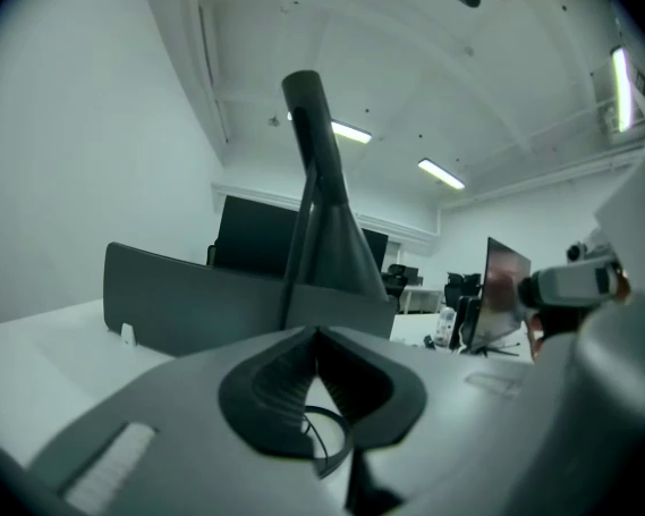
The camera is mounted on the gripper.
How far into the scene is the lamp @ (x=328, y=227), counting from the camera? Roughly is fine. approx. 0.2 m
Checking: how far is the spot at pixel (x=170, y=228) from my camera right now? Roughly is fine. approx. 1.6 m
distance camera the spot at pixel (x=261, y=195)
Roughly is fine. approx. 3.0 m
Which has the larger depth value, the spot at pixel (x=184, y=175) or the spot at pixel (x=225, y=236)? the spot at pixel (x=184, y=175)
